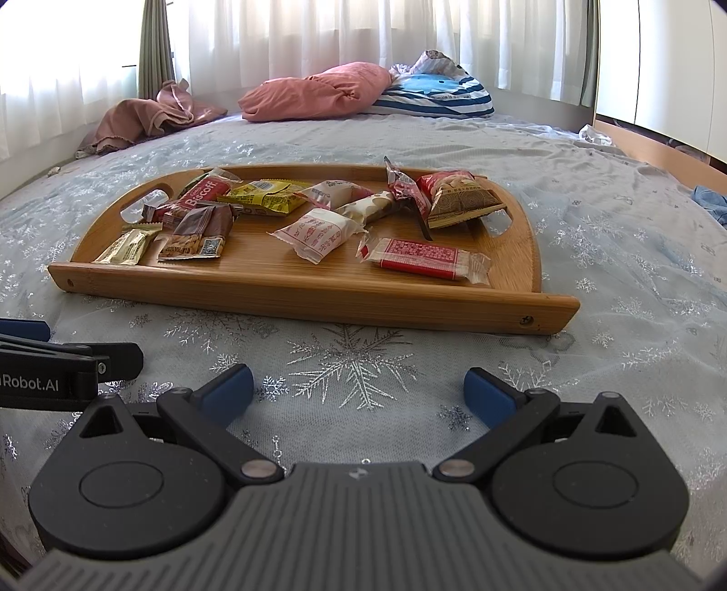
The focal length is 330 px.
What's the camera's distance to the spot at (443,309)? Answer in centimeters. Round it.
The camera is 17 cm from the spot at (443,309).
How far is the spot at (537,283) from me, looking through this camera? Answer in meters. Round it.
Somewhere near 0.17 m.
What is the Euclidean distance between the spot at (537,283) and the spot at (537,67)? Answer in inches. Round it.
Roughly 67 in in a straight line.
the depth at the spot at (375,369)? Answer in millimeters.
Roughly 153 mm from the viewpoint.
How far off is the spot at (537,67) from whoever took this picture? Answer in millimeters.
It's roughly 1237 mm from the lens.
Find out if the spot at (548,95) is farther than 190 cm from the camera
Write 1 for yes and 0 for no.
0
